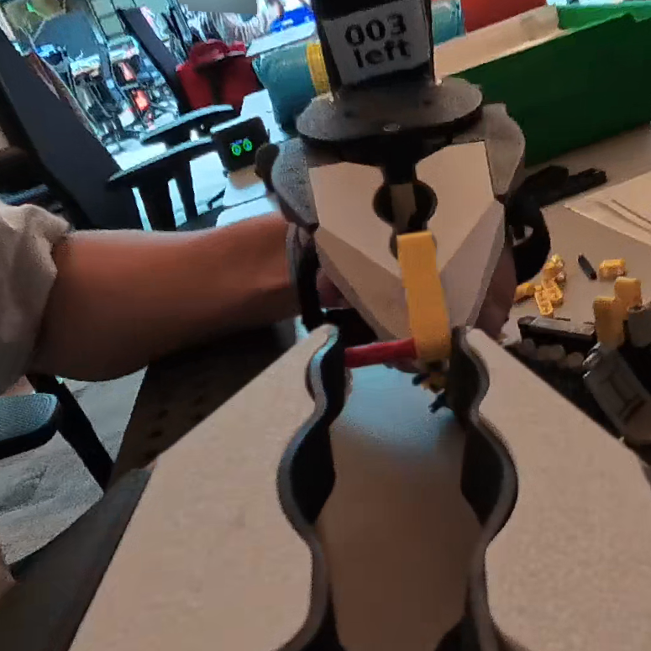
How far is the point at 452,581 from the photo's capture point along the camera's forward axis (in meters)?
0.236

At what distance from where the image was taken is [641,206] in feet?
1.564

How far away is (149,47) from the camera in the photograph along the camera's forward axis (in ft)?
10.775

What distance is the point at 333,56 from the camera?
11.23 inches

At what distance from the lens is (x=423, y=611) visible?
0.229 metres
